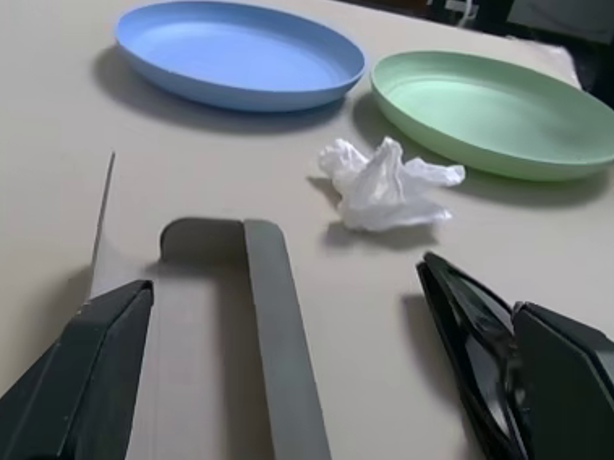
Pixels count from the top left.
depth order the spot at pixel (238, 25) vs the spot at pixel (550, 166) - farther: The spot at pixel (238, 25)
depth order the spot at pixel (498, 33) vs the spot at pixel (577, 204) - farther: The spot at pixel (498, 33)
depth order the spot at pixel (224, 344) vs the spot at pixel (310, 177) - farther: The spot at pixel (310, 177)
distance camera to the spot at pixel (179, 88): 42.3 cm
the spot at pixel (577, 204) → the spot at pixel (179, 88) length: 27.3 cm
